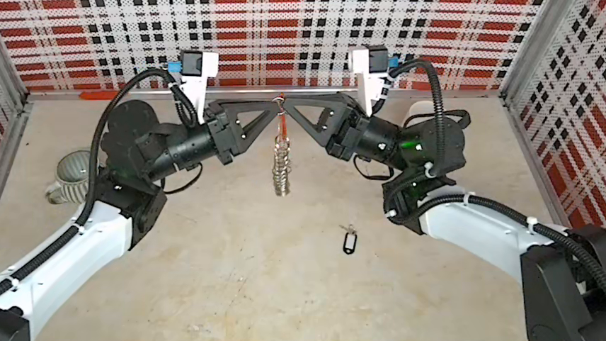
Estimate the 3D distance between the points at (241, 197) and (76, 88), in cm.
52.2
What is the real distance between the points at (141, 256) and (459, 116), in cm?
62.0
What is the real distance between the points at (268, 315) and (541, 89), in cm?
80.3
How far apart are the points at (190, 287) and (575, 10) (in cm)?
93.8
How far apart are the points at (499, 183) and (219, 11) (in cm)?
69.3
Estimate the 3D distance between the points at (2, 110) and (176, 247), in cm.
58.3
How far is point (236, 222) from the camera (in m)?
1.017
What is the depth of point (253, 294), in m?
0.925
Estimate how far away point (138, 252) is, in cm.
98.6
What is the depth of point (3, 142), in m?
1.224
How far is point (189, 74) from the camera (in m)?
0.656
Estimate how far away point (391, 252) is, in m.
0.983
